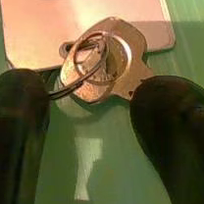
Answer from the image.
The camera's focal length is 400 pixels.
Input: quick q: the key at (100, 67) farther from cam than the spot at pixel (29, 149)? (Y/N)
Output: Y.
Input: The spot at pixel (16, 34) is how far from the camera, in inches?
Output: Roughly 4.6 inches.
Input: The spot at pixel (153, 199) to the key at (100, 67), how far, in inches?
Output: Roughly 1.4 inches.
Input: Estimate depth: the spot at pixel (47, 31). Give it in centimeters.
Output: Roughly 11.5 centimeters.
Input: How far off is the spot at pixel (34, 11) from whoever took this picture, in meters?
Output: Roughly 0.117 meters.
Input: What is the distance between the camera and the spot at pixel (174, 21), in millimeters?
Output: Roughly 119 millimeters.
